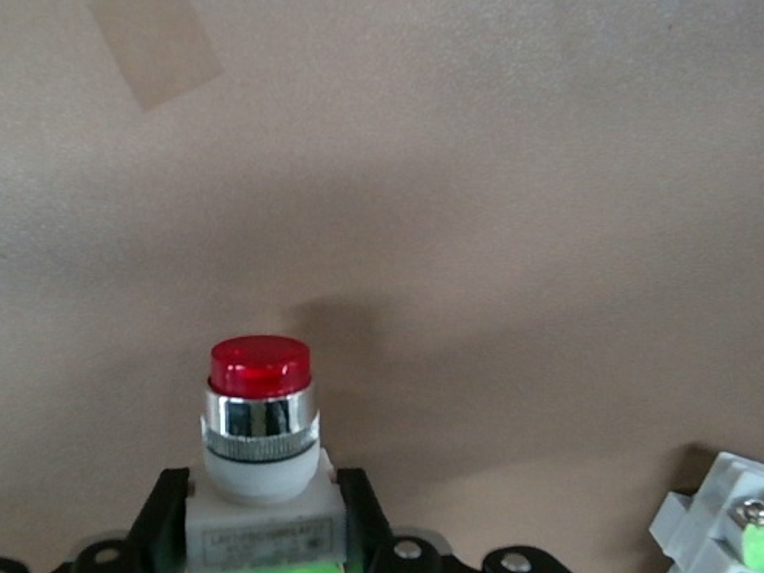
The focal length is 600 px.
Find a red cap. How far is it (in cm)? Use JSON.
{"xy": [260, 367], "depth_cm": 13.6}
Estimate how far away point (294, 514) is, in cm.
13.7
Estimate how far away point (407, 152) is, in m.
0.15
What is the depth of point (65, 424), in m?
0.18
